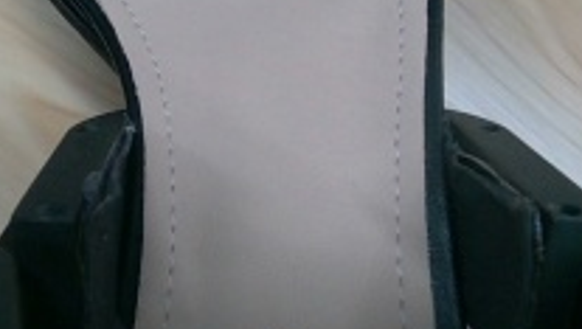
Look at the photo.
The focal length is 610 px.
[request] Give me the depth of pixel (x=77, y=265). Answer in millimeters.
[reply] 68 mm
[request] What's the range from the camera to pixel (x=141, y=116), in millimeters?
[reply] 92 mm
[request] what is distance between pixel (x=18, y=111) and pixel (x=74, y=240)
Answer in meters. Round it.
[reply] 0.10 m
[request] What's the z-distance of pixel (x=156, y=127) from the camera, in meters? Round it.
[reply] 0.09 m
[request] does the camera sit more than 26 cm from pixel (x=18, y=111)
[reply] No
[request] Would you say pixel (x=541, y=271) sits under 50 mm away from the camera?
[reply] No
